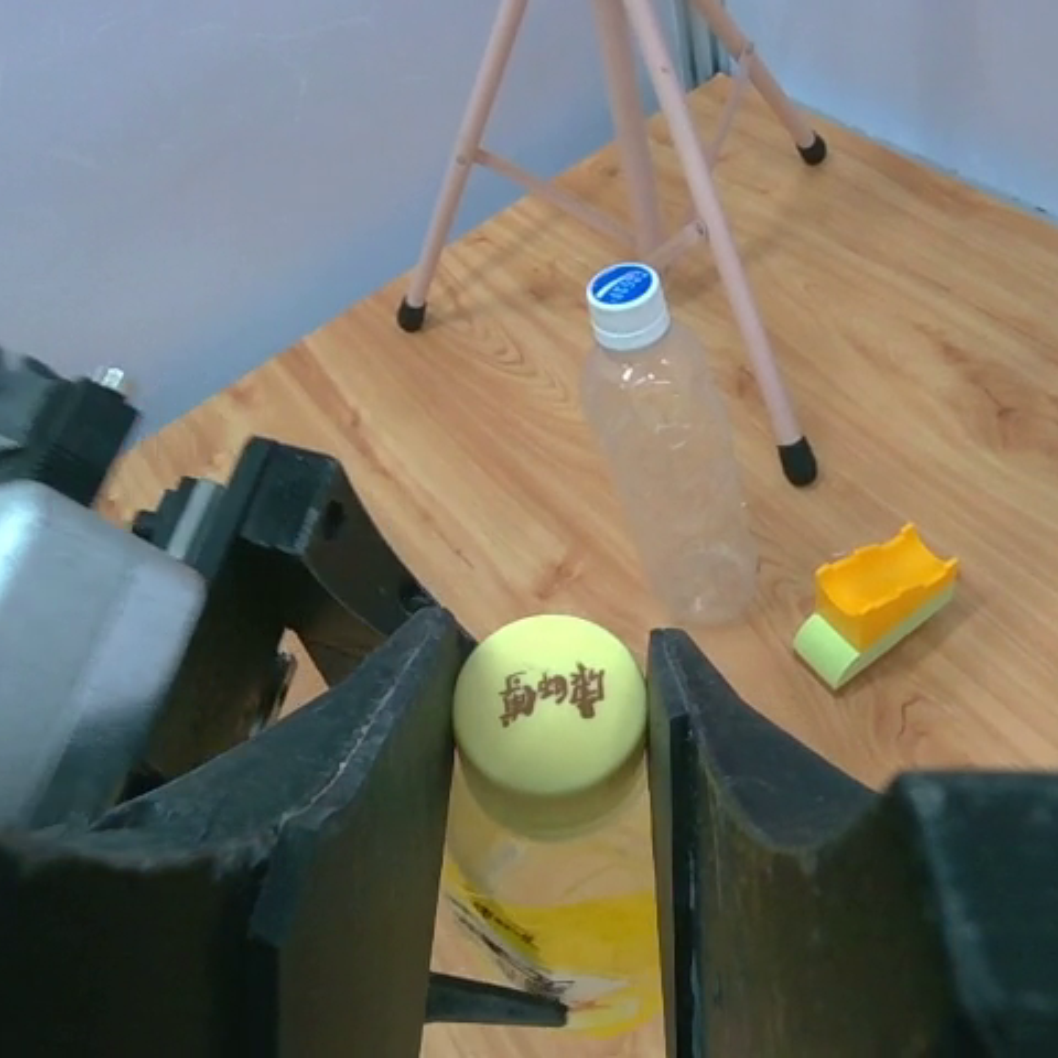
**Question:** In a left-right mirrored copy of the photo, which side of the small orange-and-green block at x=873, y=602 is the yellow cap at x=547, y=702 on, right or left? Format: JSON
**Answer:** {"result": "right"}

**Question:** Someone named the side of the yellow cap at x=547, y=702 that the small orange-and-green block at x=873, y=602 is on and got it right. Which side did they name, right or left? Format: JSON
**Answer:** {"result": "right"}

